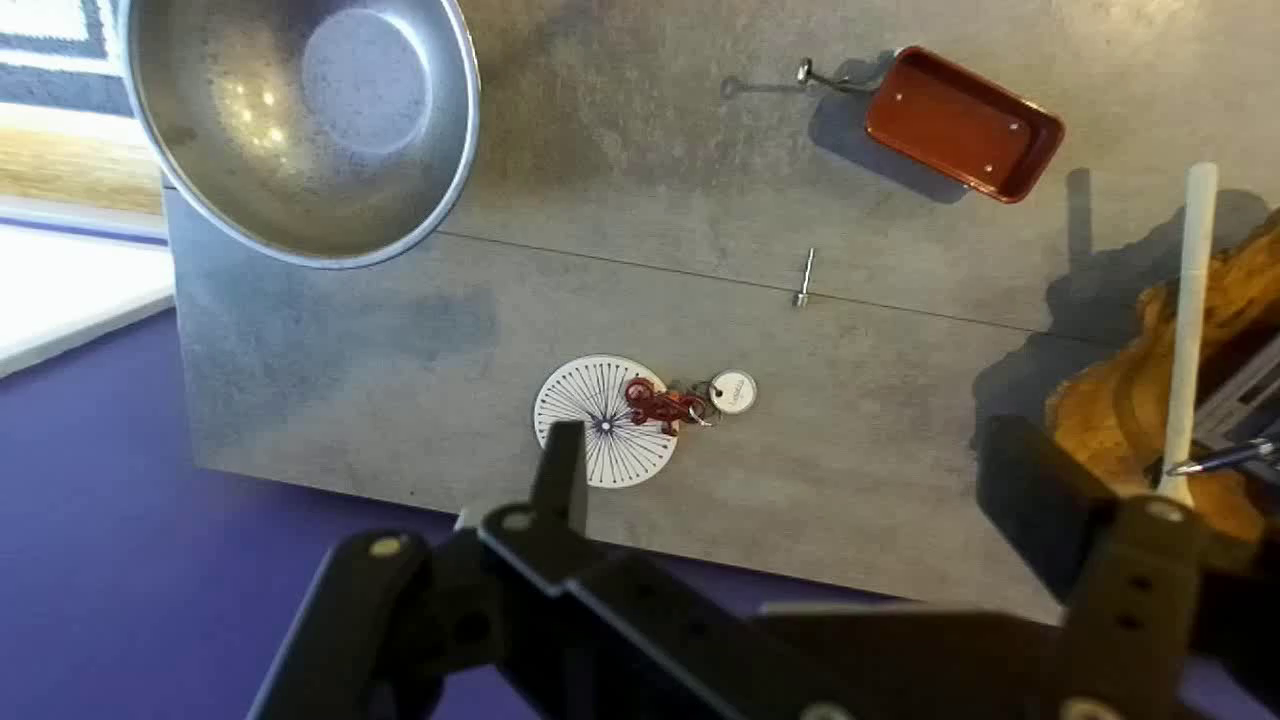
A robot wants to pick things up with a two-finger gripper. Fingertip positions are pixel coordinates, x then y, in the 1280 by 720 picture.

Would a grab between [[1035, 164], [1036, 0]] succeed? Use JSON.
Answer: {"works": false, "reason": "finger_hits_object"}

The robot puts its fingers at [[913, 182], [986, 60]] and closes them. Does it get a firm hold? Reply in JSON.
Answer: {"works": true}

